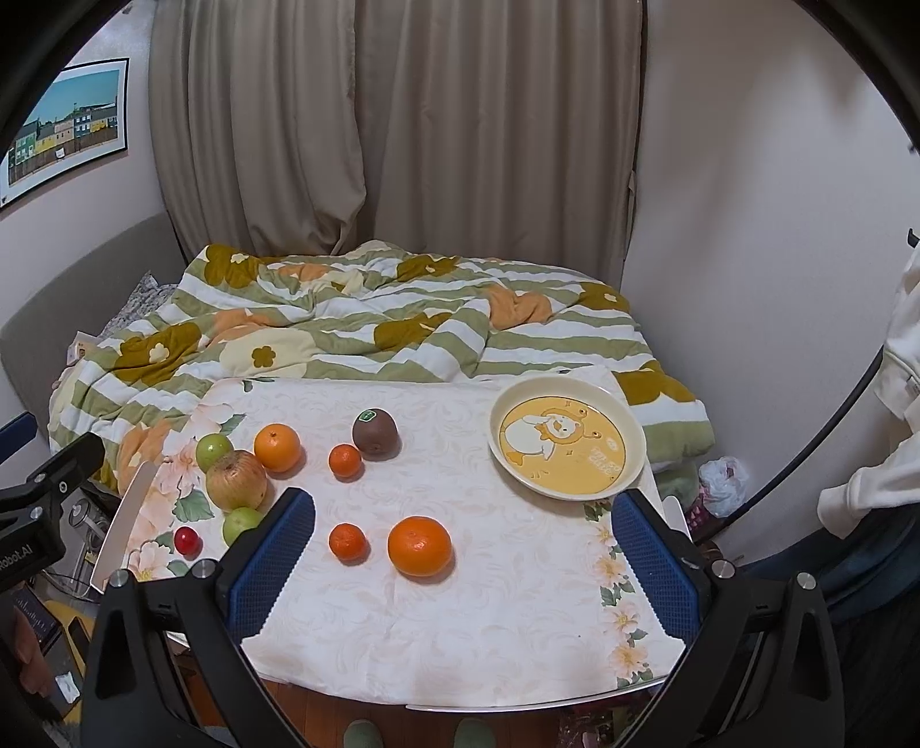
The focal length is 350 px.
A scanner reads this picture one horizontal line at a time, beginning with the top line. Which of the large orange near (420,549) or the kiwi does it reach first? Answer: the kiwi
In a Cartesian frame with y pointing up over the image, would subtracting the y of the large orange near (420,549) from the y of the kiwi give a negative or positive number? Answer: positive
